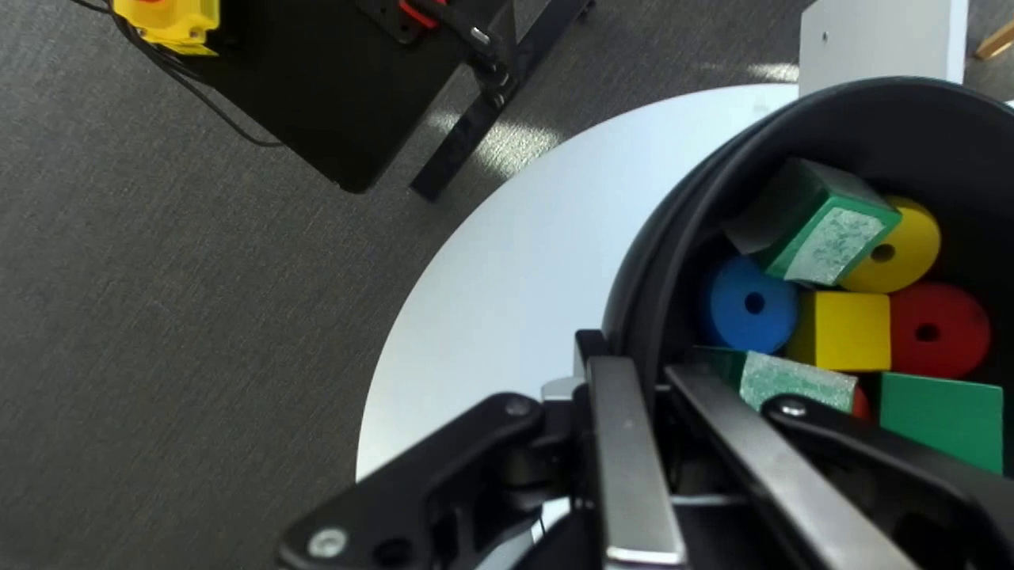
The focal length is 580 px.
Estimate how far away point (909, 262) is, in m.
0.185
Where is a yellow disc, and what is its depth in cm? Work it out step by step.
Position in the image: (899, 260)
Edge pixels: (876, 292), (922, 206)
Span in pixels = sqrt((922 - 876)^2 + (292 - 206)^2) = 98 px
True span: about 2.9 cm
Distance = focal length * true span / span in pixels = 580 * 2.9 / 98 = 17.2 cm
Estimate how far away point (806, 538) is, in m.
0.078
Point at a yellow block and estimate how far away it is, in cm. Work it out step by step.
Position in the image: (840, 341)
Edge pixels: (796, 328), (890, 334)
Span in pixels = sqrt((890 - 796)^2 + (334 - 328)^2) = 94 px
True span: about 2.8 cm
Distance = focal length * true span / span in pixels = 580 * 2.8 / 94 = 17.3 cm
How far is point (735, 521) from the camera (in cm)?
9.0
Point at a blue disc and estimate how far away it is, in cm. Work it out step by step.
Position in the image: (751, 311)
Edge pixels: (702, 297), (796, 310)
Span in pixels = sqrt((796 - 702)^2 + (310 - 297)^2) = 95 px
True span: about 3.1 cm
Distance = focal length * true span / span in pixels = 580 * 3.1 / 95 = 18.9 cm
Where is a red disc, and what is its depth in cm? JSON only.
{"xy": [938, 317], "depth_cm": 18.8}
